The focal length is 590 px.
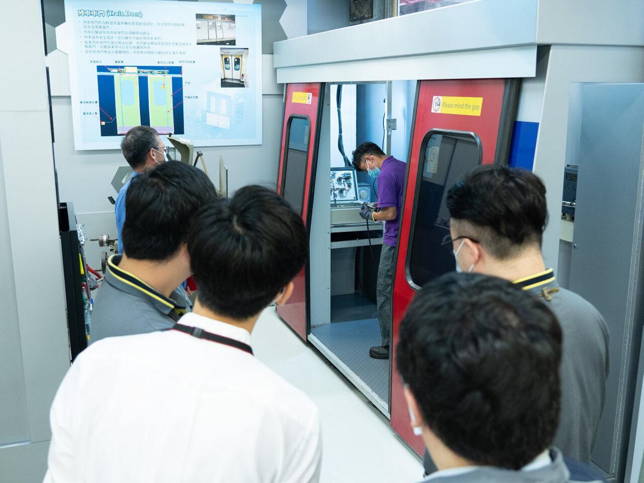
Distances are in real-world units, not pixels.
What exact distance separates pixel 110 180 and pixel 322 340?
2.29m

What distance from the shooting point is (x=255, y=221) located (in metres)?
1.25

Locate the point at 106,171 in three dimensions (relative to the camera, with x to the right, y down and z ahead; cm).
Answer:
(-185, -60, 512)

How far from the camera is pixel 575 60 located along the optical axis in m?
2.28

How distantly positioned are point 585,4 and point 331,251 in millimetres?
3625

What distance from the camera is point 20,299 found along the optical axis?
2398 mm

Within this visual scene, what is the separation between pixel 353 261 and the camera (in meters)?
5.73

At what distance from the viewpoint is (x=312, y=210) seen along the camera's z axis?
15.8ft

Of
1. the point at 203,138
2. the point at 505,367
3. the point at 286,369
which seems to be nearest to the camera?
the point at 505,367

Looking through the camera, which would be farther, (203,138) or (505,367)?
(203,138)

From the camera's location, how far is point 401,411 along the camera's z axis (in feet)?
11.0

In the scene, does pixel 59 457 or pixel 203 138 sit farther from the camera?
pixel 203 138

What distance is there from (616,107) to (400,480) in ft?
6.88

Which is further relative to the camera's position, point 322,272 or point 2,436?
point 322,272

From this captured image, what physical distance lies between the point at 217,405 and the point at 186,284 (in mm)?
1989

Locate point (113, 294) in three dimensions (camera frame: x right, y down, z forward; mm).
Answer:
(-577, 146, 1646)

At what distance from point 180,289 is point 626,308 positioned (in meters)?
1.91

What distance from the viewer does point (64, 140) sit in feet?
16.3

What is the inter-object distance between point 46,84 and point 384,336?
9.87 feet

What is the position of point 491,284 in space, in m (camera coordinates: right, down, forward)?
(0.27, 0.07, 0.93)

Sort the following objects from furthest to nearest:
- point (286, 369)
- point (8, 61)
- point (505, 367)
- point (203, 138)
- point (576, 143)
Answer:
point (203, 138) → point (286, 369) → point (576, 143) → point (8, 61) → point (505, 367)

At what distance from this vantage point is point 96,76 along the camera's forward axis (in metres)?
4.94

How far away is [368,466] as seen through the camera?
3.24m
